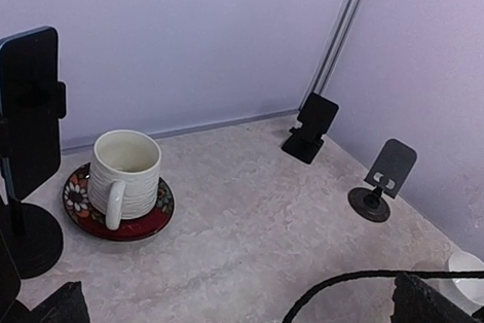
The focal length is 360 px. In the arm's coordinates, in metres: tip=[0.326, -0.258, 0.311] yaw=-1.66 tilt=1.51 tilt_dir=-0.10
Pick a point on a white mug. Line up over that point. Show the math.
White mug: at (124, 185)
Going straight down, the gripper lands: below the picture
Gap right in the picture ≈ -0.079 m
Gap up in the picture ≈ 0.275 m
Picture right, in the arm's axes = (cos(yaw), sin(yaw)) = (cos(-1.66), sin(-1.66)) = (-0.089, -0.996)
Picture up, in the arm's axes = (-sin(yaw), cos(yaw)) = (0.996, -0.089)
Move = gap right × picture right + gap up × picture up = -0.079 × (-0.089, -0.996) + 0.275 × (0.996, -0.089) = (0.281, 0.054) m
Goal = tip + move = (0.326, -0.258) + (0.281, 0.054) = (0.607, -0.204) m
Length of the move = √(0.281² + 0.054²) = 0.286 m
Already lined up (within 0.02 m)? 0.286 ≥ 0.02, so no
